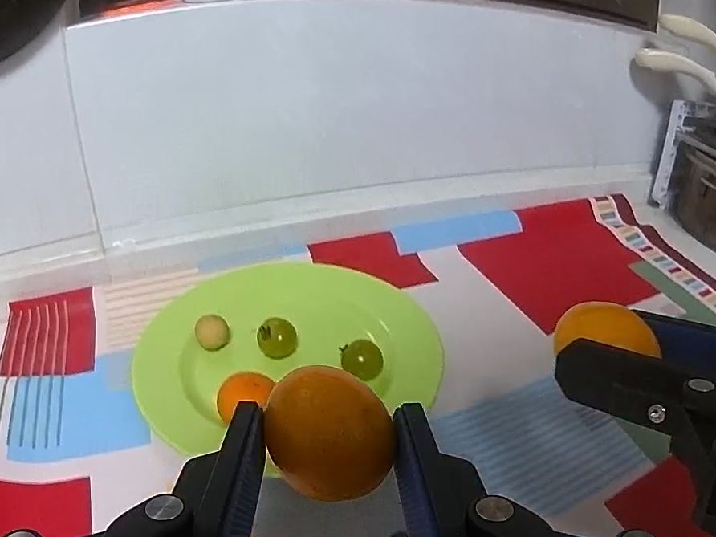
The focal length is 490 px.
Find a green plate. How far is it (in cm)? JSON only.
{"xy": [331, 306], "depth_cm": 39.9}
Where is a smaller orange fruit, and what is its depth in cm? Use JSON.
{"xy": [595, 320], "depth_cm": 13.7}
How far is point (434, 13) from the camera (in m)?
0.395
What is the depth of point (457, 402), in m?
0.322
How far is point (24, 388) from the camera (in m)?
0.316
